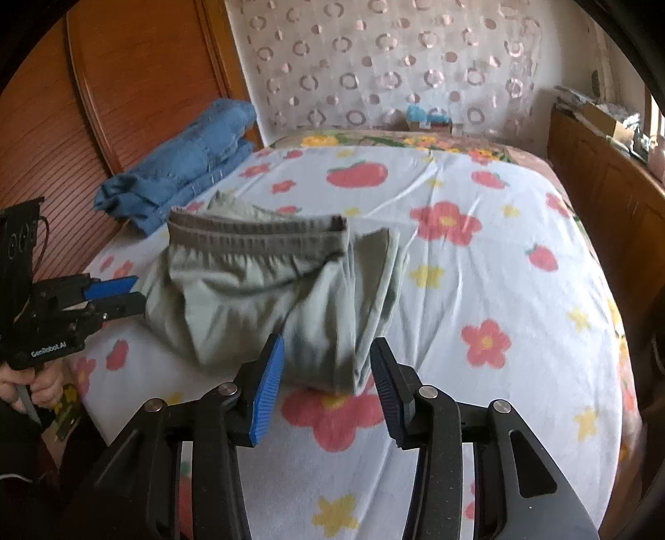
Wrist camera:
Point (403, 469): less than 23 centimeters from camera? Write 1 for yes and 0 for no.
1

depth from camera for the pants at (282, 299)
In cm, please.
Roughly 14.4 centimeters

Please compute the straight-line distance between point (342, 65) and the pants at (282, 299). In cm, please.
Roughly 201.9 centimeters

